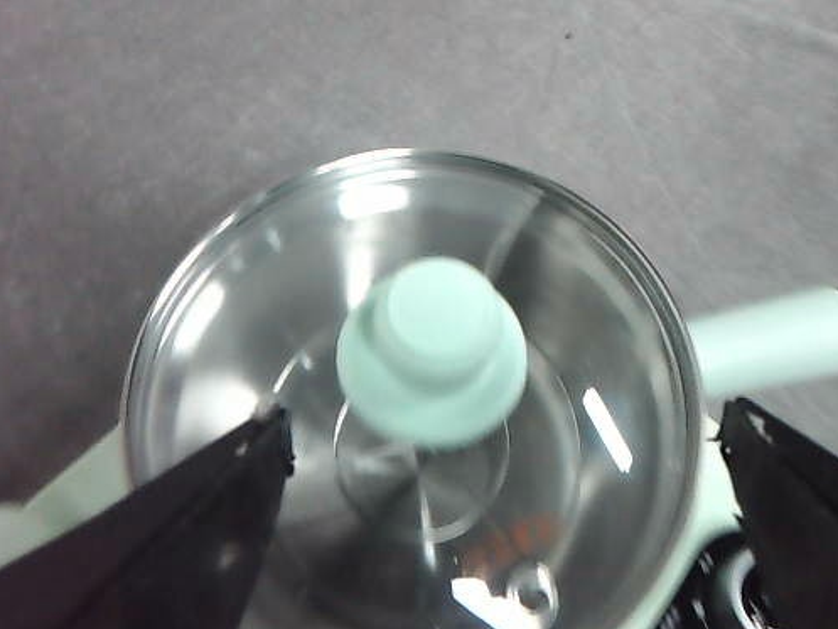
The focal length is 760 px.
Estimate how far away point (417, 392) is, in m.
0.188
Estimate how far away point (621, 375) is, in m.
0.235
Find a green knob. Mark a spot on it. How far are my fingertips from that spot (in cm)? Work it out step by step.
Where the fingertips would meet: pixel (514, 425), depth ≈ 12.3 cm
Green knob: pixel (432, 351), depth ≈ 18.1 cm
Ahead = object depth - fingertip depth = 18.1 - 12.3 = 5.8 cm
Right of the fingertips ≈ -1.9 cm
Down from the fingertips ≈ -0.4 cm
Straight-line distance = √(ahead² + right² + down²) = √(5.8² + (-1.9)² + (-0.4)²) = 6.1 cm
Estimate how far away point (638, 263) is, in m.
0.246
